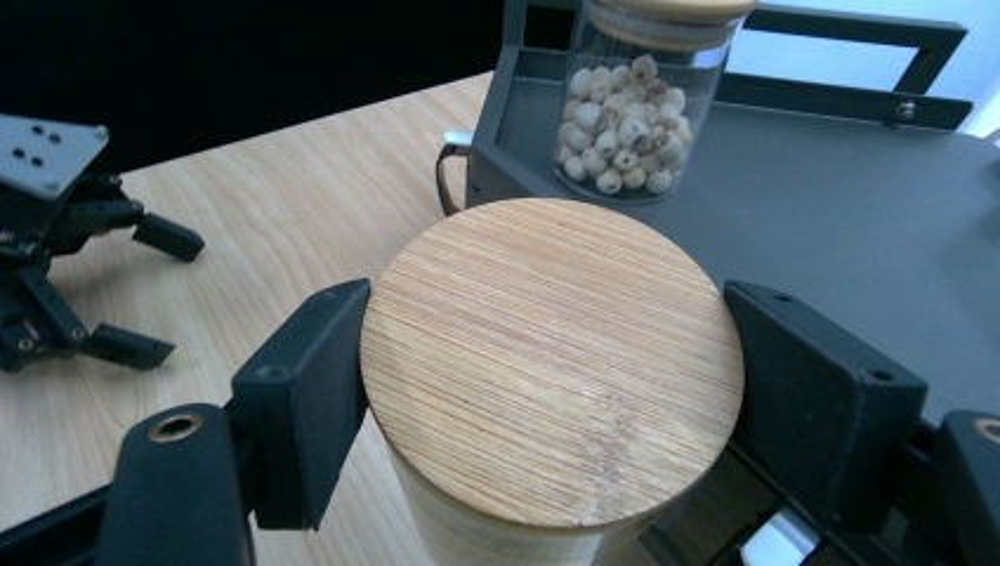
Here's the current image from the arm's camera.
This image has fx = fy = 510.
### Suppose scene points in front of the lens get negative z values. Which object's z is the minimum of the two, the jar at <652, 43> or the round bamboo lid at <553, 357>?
The jar

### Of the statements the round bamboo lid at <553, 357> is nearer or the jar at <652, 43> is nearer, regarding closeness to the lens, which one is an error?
The jar is nearer

